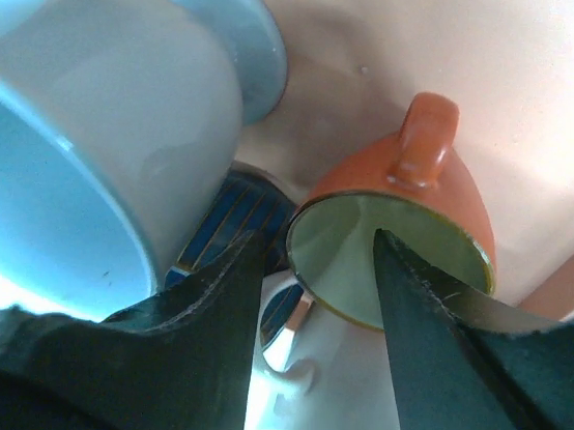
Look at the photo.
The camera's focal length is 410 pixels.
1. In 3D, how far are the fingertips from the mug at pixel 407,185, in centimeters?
5.0 cm.
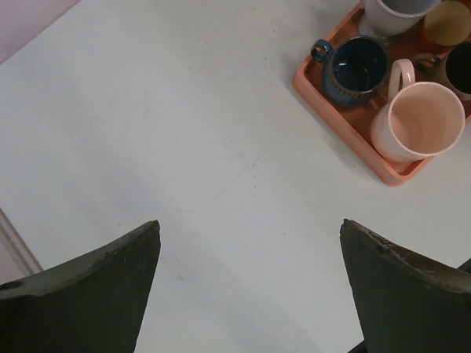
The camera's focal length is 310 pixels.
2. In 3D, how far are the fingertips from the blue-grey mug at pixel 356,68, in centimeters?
37.6 cm.
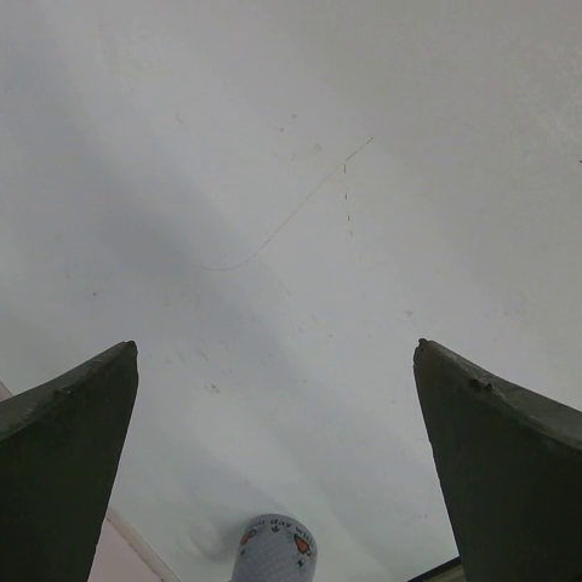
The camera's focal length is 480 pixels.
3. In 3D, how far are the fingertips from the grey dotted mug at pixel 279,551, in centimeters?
30.1 cm.
